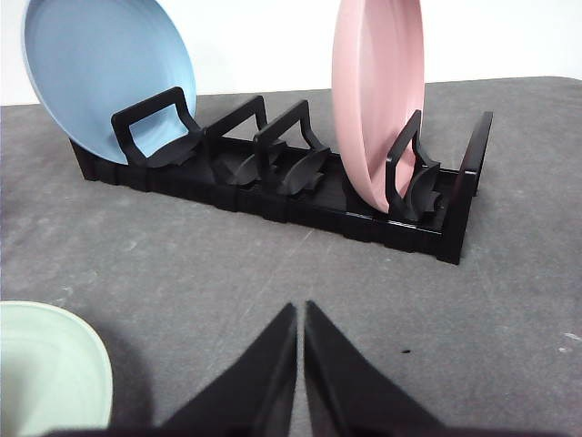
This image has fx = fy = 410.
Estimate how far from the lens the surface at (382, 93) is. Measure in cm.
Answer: 37.9 cm.
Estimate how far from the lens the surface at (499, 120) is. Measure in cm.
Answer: 54.5 cm.
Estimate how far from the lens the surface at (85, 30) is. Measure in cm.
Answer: 41.7 cm.
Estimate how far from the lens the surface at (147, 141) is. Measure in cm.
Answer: 46.8 cm.
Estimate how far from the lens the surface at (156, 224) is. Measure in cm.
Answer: 38.3 cm.
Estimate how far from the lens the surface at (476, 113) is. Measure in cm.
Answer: 57.1 cm.
